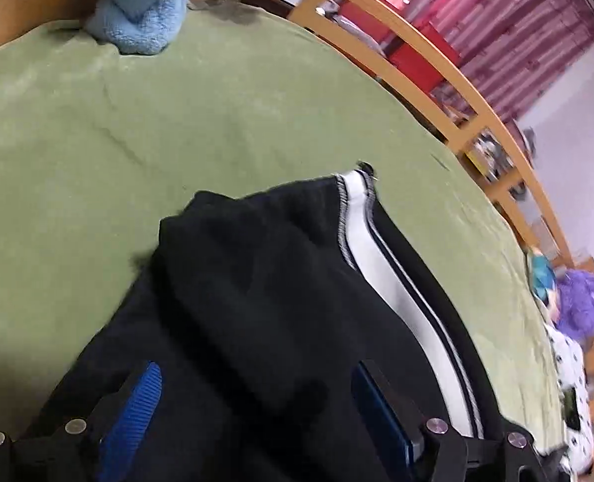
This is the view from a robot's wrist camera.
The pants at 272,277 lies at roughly 0.181 metres from the camera.
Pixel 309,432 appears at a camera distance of 0.129 metres.
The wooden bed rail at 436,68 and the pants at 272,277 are 0.942 metres apart.
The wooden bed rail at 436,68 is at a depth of 0.776 metres.
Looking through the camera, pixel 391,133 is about 0.633 metres away.
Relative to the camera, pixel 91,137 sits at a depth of 0.180 metres.
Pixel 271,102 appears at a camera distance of 0.378 metres.
